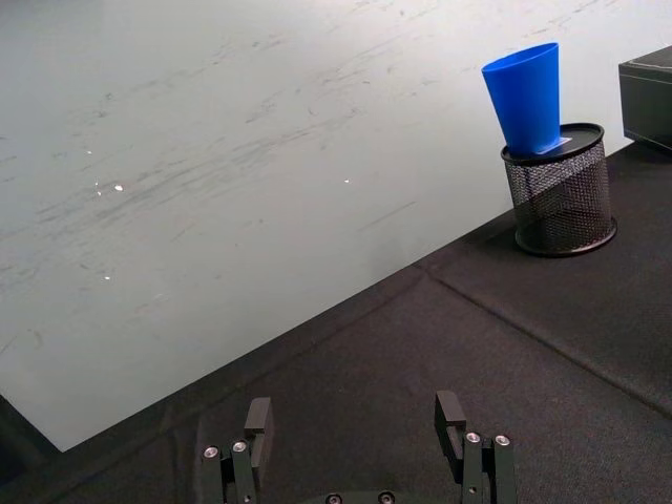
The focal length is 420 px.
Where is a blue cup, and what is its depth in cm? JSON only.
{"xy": [521, 81], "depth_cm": 33.7}
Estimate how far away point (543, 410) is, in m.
0.25
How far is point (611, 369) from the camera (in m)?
0.26
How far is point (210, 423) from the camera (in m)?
0.36
